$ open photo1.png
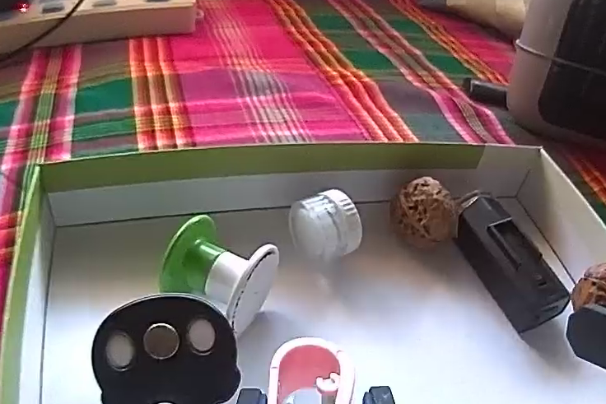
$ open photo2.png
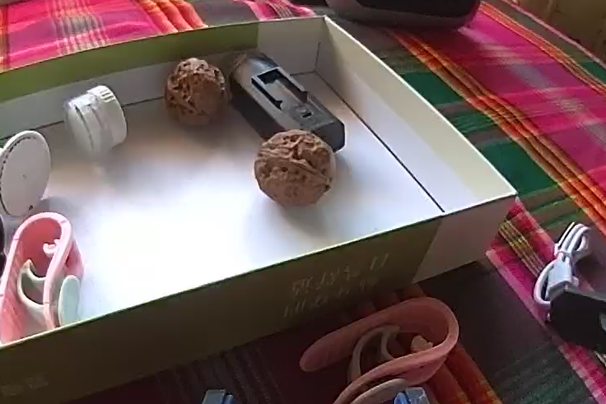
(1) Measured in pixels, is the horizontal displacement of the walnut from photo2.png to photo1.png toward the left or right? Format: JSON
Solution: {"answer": "right"}
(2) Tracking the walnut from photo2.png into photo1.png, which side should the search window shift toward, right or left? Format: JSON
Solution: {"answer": "right"}
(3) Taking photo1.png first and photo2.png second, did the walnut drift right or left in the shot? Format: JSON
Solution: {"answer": "left"}
